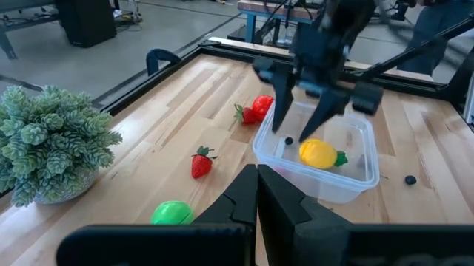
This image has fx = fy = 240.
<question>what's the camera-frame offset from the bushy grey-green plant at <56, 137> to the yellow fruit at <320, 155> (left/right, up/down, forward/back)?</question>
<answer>32.5 cm right; 3.0 cm down; 12.0 cm forward</answer>
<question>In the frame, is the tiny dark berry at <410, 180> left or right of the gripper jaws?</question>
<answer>Right</answer>
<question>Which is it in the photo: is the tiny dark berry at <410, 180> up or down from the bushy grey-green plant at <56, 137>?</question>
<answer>Down</answer>
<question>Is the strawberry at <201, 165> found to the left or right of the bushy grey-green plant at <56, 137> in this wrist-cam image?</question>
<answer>Right</answer>
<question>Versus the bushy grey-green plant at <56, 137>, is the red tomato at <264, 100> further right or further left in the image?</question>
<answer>Right</answer>
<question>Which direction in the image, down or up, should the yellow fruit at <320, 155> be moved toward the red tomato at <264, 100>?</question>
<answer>Up</answer>
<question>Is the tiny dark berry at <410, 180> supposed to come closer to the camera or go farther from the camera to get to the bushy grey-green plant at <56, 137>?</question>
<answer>Closer</answer>
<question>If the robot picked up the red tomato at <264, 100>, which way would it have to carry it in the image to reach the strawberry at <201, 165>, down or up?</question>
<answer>Down</answer>
